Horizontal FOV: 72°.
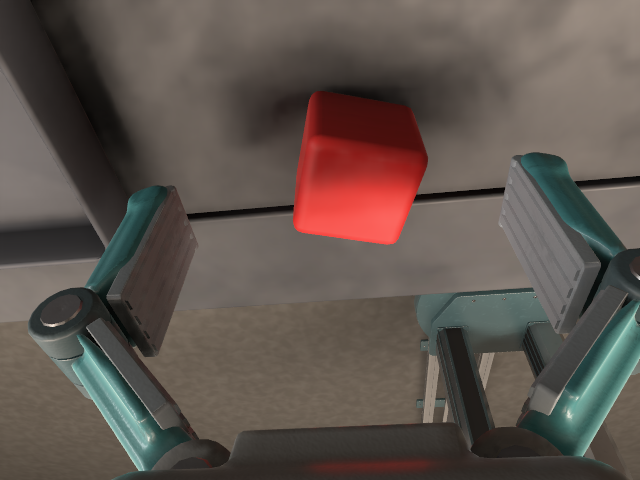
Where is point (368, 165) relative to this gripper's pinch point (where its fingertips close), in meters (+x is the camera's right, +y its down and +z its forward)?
(0.008, -0.011, -0.003)

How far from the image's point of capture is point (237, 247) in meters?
0.201

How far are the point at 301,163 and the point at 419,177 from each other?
39 mm

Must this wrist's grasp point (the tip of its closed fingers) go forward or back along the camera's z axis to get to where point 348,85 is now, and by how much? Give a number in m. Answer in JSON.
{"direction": "forward", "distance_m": 0.020}

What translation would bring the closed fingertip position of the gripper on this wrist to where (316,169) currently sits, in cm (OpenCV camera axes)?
(-0.8, -1.0, -0.1)

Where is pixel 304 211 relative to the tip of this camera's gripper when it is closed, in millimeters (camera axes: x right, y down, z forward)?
(-12, 2, 10)

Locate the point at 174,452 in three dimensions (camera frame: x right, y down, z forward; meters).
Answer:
(-0.023, 0.034, 0.070)

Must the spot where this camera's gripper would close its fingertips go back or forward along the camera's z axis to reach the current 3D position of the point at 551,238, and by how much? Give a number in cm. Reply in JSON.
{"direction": "back", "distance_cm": 3.3}

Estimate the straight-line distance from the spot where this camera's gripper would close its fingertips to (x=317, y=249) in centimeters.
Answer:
6.8

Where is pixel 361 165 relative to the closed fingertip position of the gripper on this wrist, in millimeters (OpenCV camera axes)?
(6, -11, -3)

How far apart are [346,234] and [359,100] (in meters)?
0.047

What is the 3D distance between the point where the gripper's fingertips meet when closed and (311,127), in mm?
25

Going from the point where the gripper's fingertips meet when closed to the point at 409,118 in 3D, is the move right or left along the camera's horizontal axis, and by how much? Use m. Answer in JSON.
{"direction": "right", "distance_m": 0.024}

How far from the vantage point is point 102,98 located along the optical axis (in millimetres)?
160

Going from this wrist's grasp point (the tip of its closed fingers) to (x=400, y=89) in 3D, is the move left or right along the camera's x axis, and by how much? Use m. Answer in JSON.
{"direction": "right", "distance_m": 0.022}

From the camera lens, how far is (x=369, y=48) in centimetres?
14.7

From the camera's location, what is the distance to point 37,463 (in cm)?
247.2

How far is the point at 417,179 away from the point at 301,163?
38 millimetres

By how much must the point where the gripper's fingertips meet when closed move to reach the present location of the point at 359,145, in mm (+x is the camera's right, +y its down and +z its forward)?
(5, -16, -5)

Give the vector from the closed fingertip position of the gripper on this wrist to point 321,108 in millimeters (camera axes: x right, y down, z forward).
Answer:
(-6, -31, 8)
